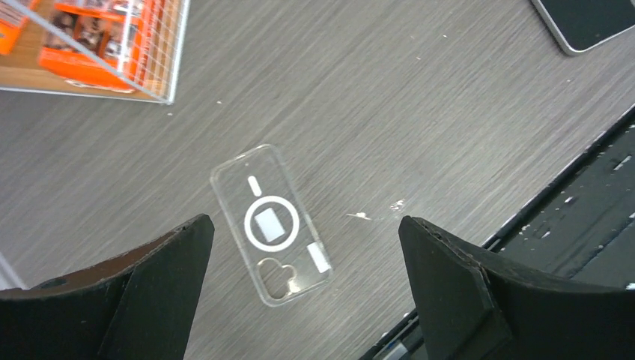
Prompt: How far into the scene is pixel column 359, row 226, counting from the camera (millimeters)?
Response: 320

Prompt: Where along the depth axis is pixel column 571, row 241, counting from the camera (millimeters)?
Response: 300

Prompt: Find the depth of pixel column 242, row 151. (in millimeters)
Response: 335

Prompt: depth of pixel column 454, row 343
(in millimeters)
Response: 95

